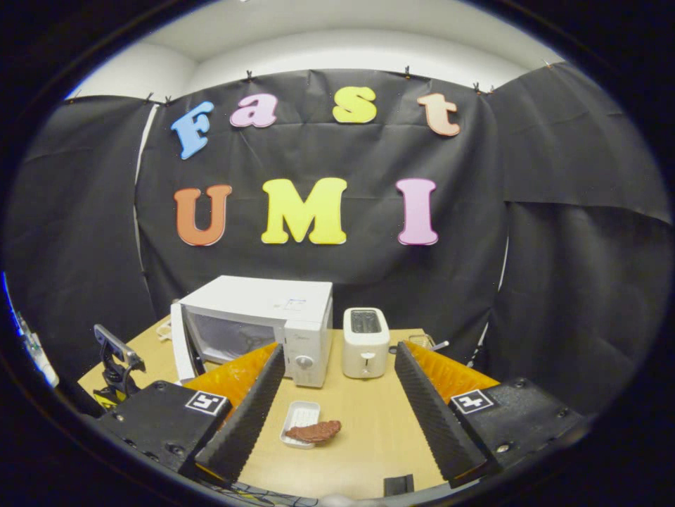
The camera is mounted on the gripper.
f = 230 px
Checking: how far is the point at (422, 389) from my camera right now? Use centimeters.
9

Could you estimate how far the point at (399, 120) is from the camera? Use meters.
0.79

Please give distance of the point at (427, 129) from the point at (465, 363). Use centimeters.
137

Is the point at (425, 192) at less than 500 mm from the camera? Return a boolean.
False

